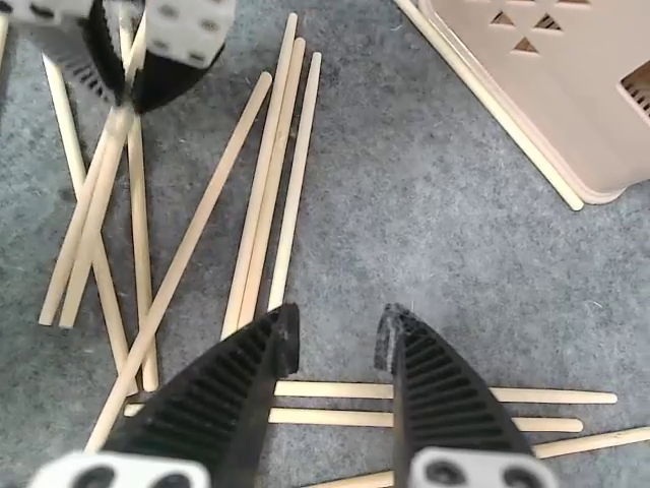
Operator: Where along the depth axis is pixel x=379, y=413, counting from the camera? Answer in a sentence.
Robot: It's 19.1 cm away.
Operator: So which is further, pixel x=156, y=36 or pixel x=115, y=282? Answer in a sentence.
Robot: Pixel x=115, y=282 sits farther back.
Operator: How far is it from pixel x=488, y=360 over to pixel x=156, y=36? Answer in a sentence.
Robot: It comes to 17.9 cm.
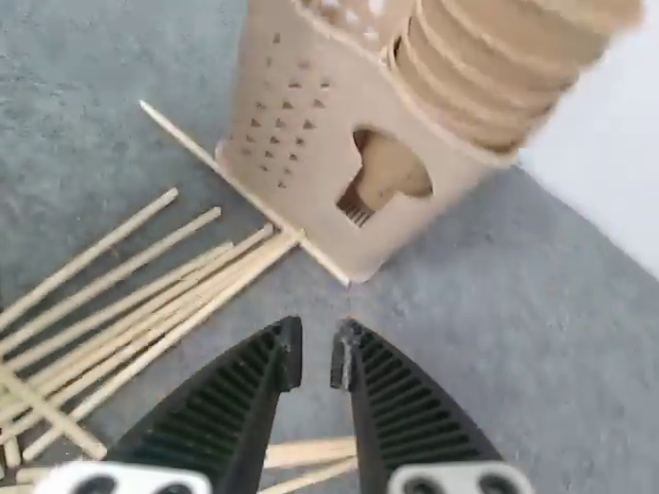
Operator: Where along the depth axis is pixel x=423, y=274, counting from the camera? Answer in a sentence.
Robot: It's 34.7 cm away.
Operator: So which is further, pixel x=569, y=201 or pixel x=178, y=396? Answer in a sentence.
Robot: Pixel x=569, y=201 sits farther back.
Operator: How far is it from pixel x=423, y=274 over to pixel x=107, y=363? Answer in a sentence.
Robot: It comes to 21.5 cm.
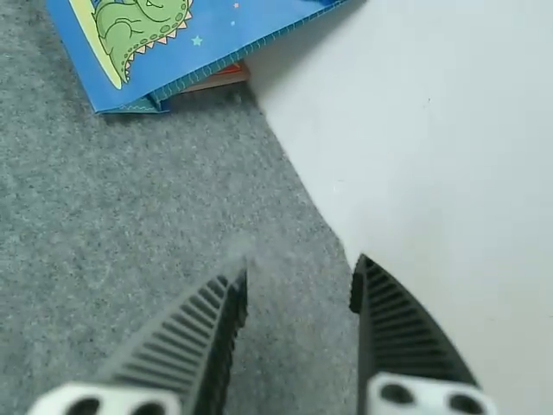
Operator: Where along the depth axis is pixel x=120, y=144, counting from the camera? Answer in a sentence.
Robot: It's 36.8 cm away.
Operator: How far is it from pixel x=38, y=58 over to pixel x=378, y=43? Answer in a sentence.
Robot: It comes to 31.2 cm.
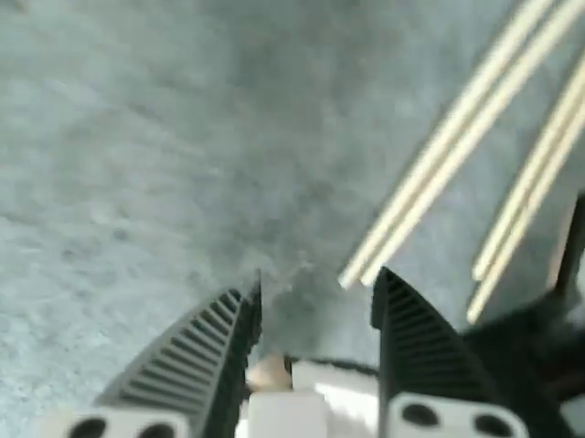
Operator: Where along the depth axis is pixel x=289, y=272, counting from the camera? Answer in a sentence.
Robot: It's 21.0 cm away.
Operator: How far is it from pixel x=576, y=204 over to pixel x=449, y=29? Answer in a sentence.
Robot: It comes to 10.7 cm.
